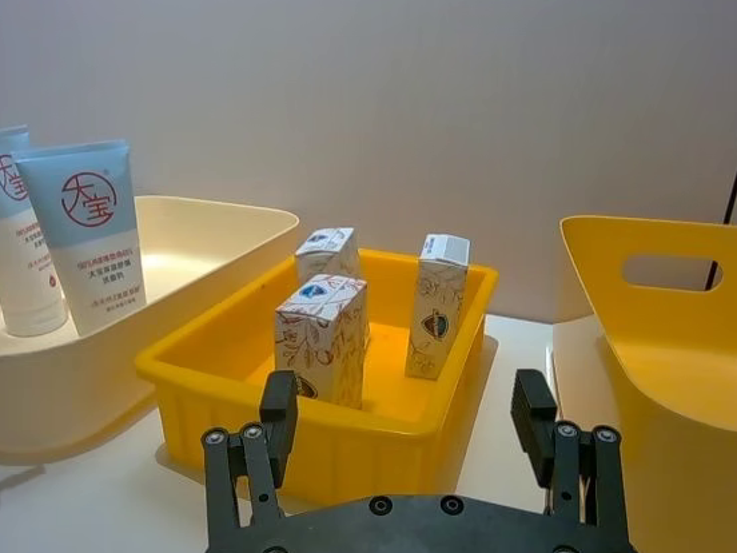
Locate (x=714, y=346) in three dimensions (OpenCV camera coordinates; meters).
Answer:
(0.299, 0.060, 0.445)

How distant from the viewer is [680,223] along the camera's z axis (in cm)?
42.6

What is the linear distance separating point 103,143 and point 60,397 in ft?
0.587

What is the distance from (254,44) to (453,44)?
0.665 feet

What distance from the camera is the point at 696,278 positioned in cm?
45.1

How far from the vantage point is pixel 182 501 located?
296mm

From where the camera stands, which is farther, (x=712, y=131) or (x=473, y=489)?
(x=712, y=131)

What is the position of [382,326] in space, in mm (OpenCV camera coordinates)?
(13, 47, 494)

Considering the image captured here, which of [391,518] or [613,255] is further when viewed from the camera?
[613,255]

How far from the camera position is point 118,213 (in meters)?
0.388

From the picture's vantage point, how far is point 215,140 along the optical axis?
0.585 m

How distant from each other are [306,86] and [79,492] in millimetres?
398

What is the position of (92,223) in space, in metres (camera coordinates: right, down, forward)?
(-0.196, -0.038, 0.374)

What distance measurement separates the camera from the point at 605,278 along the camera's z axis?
1.474 ft

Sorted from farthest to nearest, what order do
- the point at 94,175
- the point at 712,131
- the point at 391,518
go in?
1. the point at 712,131
2. the point at 94,175
3. the point at 391,518

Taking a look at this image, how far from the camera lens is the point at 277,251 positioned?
0.499 meters

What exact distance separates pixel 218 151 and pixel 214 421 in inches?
14.93

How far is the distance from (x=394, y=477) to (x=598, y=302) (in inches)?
11.10

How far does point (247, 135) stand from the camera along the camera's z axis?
567 millimetres

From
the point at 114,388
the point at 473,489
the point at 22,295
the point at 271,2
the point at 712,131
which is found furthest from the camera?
the point at 271,2

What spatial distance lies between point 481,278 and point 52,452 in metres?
0.329

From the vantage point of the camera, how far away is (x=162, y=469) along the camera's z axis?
1.044 ft

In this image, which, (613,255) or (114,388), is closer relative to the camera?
(114,388)
